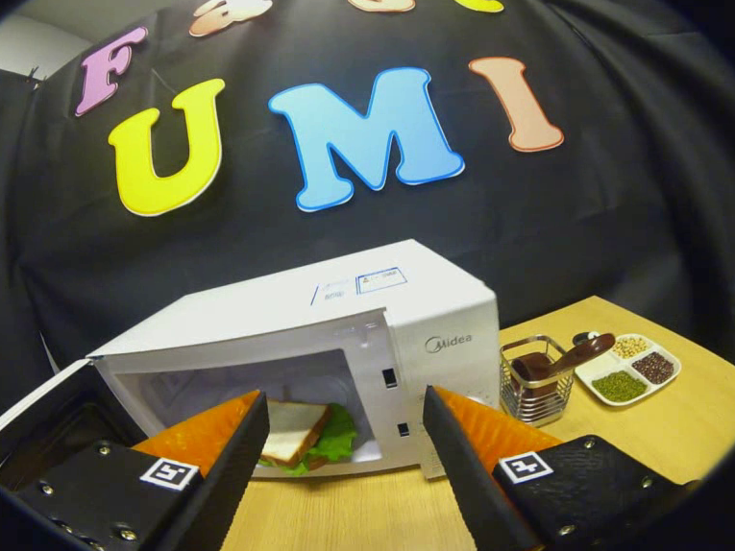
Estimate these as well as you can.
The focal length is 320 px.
Q: Ranking the brown utensil @ (571, 356) and the sandwich @ (300, 438) by distance from the camera, which comes out farther?
A: The sandwich sits farther back.
Q: From the camera, how far is the microwave oven @ (340, 337), in inches?
A: The depth is 8.6 inches.
Q: Does the point at (481, 60) sit beyond the 10 inches mark from the camera? Return a boolean.
A: True
Q: Give me the depth of the point at (110, 242). Answer in inches.
A: Roughly 20.7 inches from the viewpoint.
Q: farther from camera: the point at (260, 485) than the point at (223, 163)? Return a boolean.
A: False
Q: Which one's further back, the point at (326, 330) or the point at (308, 165)?
A: That would be the point at (308, 165).
